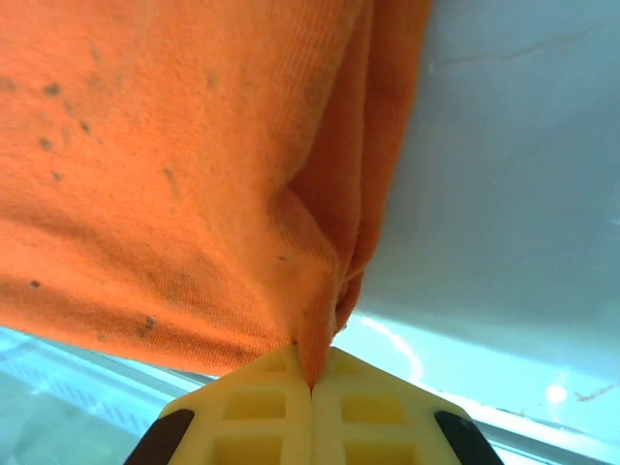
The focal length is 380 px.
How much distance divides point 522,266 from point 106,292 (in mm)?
117

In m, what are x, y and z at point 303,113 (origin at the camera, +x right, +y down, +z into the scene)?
(-0.001, -0.022, 0.069)

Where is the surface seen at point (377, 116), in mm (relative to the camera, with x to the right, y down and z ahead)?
(14, -23, 75)

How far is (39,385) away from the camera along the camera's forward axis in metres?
0.274

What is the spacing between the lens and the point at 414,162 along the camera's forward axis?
0.266ft

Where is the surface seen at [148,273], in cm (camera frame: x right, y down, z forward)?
(-4.7, 1.2, 11.2)

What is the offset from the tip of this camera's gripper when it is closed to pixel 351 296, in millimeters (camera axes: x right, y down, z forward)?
(9, -18, 1)

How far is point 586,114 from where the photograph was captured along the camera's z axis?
0.065 metres

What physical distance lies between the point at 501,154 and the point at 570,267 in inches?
1.15

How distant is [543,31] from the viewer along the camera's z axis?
0.061 metres

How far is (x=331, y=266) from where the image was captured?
79 millimetres

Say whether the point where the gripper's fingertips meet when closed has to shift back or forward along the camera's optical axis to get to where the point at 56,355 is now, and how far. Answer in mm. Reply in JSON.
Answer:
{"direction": "forward", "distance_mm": 136}

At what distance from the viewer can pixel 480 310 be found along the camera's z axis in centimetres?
9.3

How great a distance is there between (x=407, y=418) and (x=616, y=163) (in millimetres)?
58

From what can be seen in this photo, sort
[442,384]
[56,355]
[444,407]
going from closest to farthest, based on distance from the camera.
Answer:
1. [444,407]
2. [442,384]
3. [56,355]

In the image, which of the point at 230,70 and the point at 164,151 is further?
the point at 164,151

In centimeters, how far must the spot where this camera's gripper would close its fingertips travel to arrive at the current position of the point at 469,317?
4.1

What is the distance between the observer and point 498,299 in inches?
3.52

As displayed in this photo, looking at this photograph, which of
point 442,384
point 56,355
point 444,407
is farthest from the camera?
point 56,355

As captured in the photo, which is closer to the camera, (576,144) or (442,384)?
(576,144)

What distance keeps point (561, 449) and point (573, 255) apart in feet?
0.208

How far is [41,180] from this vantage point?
4.47 inches

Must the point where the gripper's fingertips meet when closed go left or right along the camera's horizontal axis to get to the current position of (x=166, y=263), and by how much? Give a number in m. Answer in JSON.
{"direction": "left", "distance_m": 0.042}

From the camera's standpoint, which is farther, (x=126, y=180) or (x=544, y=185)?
(x=126, y=180)

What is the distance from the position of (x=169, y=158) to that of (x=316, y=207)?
0.137 feet

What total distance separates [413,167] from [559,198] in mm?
29

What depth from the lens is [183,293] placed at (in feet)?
0.359
